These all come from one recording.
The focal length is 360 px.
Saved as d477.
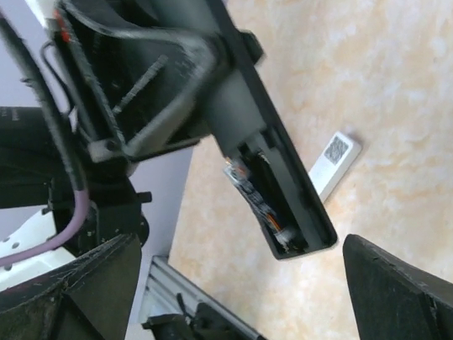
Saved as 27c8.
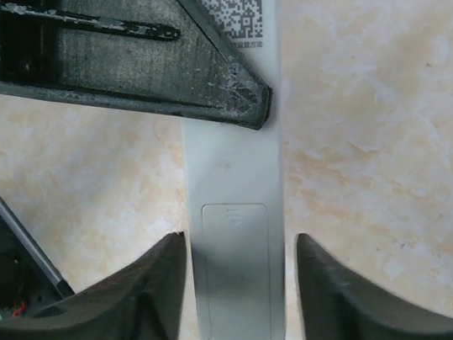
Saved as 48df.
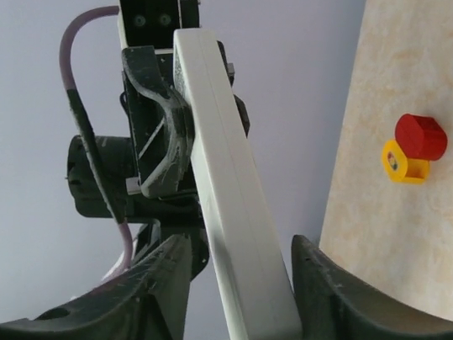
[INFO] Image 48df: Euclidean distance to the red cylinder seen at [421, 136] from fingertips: 34 cm.
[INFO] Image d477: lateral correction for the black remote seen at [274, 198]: Right.
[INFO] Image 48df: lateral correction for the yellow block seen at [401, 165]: Right.
